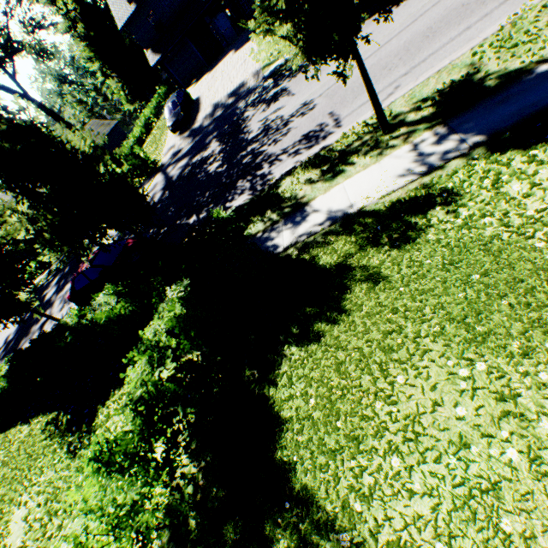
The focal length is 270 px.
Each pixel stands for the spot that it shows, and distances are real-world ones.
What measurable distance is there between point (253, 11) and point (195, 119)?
465 inches

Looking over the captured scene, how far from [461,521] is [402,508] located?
50 centimetres

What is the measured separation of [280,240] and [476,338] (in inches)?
179

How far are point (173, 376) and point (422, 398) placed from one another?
3.41m

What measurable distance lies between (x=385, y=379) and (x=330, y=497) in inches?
55.9

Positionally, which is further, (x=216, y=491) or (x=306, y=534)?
(x=216, y=491)

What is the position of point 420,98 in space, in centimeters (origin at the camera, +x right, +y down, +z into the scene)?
(341, -407, 637)

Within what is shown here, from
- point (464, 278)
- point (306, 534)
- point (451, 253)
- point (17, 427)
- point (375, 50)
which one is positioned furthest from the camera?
point (17, 427)

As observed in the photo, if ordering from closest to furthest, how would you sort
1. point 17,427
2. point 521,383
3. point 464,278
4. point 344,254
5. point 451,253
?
point 521,383 < point 464,278 < point 451,253 < point 344,254 < point 17,427

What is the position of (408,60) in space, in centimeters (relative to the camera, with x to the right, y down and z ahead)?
(381, -607, 779)

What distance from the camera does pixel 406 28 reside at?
8828 millimetres

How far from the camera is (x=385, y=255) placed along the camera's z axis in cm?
467

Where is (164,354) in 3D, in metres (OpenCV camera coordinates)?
(-1.72, 1.27, 4.31)

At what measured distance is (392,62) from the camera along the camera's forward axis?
8.23m

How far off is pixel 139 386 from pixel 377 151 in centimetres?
667

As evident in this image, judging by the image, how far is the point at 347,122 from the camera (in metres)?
8.02

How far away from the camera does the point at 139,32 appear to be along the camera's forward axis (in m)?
26.2

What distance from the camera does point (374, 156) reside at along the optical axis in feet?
20.6

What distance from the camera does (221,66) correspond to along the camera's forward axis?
77.6 ft

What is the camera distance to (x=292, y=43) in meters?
4.83

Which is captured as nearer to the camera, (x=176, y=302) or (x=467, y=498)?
(x=467, y=498)

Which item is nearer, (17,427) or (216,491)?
(216,491)

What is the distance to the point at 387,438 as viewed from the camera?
304cm
